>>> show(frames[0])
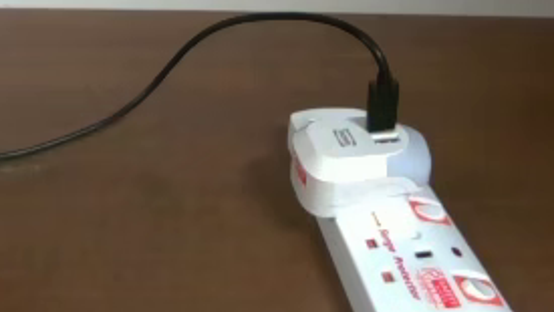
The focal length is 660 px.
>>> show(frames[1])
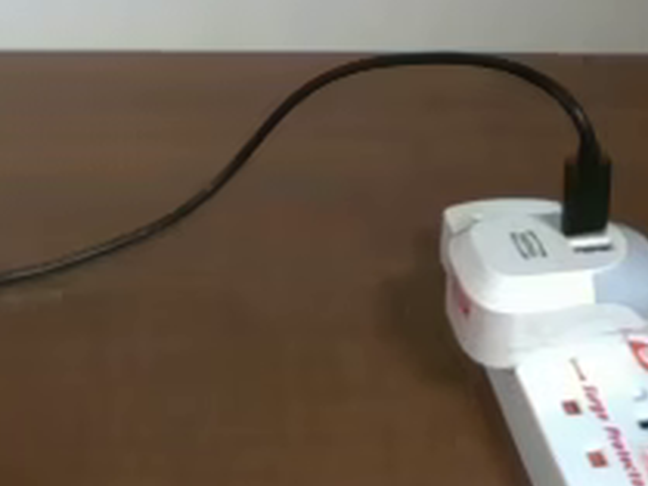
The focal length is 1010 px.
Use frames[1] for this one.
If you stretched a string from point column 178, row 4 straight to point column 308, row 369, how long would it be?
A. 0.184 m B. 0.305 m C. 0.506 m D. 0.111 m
B
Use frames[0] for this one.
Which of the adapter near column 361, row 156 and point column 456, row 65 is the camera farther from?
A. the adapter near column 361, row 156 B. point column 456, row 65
B
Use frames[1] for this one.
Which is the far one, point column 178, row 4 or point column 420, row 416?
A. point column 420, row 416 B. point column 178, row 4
B
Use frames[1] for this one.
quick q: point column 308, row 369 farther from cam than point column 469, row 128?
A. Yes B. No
B
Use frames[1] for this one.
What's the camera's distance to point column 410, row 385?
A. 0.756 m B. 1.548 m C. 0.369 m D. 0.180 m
C
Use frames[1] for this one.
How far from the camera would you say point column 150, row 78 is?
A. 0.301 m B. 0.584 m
B
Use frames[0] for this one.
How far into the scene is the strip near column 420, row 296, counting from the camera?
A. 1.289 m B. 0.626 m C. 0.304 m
C
